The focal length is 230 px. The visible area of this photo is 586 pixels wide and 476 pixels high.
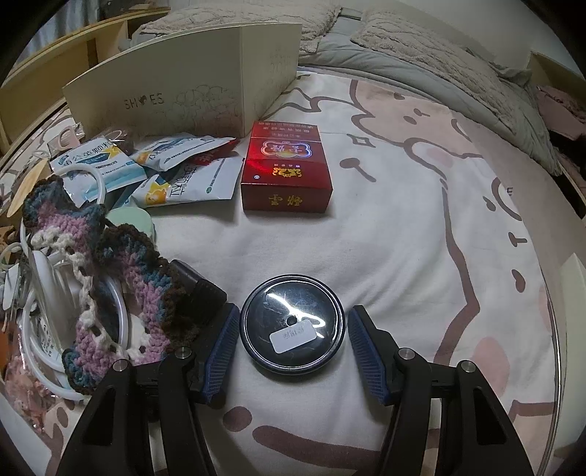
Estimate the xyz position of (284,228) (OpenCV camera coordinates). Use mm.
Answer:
(-6, -14, 135)

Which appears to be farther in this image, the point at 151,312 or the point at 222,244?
the point at 222,244

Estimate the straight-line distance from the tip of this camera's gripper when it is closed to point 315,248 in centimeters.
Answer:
4.0

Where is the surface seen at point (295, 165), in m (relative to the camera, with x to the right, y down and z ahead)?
(0.000, -0.055, 0.137)

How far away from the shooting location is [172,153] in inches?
5.35

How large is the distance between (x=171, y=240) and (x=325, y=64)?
0.715m

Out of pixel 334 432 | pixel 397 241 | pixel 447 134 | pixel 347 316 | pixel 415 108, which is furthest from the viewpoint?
pixel 415 108

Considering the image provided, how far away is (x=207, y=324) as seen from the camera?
0.098m

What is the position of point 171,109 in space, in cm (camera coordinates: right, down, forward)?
(-12.5, -14.6, 17.2)

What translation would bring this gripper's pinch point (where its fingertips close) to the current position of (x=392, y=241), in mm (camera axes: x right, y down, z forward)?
(62, -43, 8)

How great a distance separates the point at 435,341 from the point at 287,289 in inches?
3.41

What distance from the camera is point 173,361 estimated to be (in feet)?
0.207

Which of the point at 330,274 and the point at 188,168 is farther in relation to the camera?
the point at 188,168

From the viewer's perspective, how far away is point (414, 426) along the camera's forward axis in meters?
0.039

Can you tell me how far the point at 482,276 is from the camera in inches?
4.96

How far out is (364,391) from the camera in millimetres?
87

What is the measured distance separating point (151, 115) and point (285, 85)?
0.665 feet

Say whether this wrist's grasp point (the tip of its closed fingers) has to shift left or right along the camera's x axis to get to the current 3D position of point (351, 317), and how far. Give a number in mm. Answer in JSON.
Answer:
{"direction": "right", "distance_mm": 26}

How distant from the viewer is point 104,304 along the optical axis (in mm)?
83

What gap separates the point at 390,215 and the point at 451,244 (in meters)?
0.055

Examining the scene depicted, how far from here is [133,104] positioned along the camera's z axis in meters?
0.163

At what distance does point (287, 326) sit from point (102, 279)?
9.9cm

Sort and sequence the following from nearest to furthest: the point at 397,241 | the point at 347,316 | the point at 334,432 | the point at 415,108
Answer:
the point at 334,432 → the point at 347,316 → the point at 397,241 → the point at 415,108

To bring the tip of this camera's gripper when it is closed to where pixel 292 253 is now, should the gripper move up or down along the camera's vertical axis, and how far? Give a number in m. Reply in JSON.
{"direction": "up", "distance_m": 0.035}

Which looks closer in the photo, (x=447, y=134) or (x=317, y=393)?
(x=317, y=393)

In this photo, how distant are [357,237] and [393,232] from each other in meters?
0.028

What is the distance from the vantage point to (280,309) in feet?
0.320
